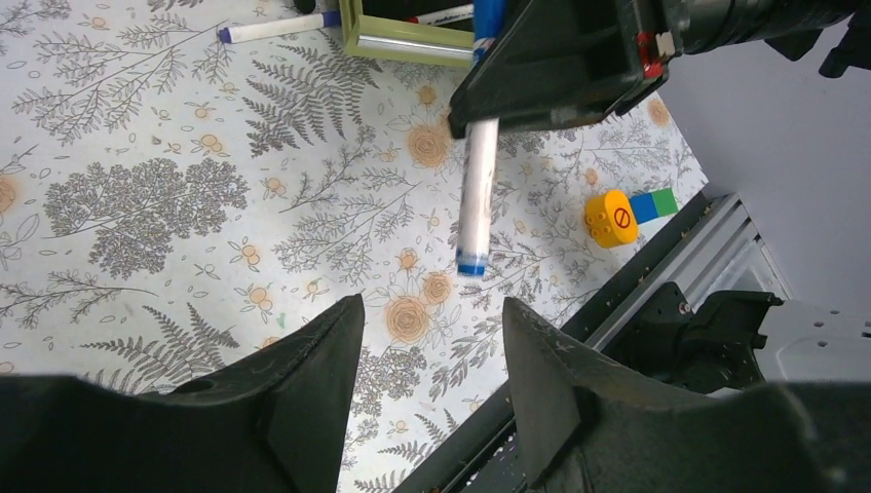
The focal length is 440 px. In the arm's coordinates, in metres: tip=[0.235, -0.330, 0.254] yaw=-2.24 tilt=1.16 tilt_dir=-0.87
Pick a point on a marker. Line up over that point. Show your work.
Marker: pixel (482, 133)
Where the gripper would land: (308, 337)
Offset right in the picture: about 0.038 m
Offset up in the picture: about 0.087 m
Picture right, in the arm's axes = (cos(yaw), sin(yaw)) = (cos(-2.24), sin(-2.24)) = (-0.620, -0.784)
Picture up, in the arm's axes = (-sin(yaw), cos(yaw)) = (0.784, -0.620)
Move = offset right * picture right + offset up * picture up = 0.038 * (-0.620, -0.784) + 0.087 * (0.784, -0.620) = (0.045, -0.084) m
Target = tip + move = (0.235, -0.330) + (0.045, -0.084) = (0.280, -0.414) m
Length of the move = sqrt(0.045^2 + (-0.084)^2) = 0.095 m
Lined up before the move (within 0.02 m)? 0.095 >= 0.02, so no
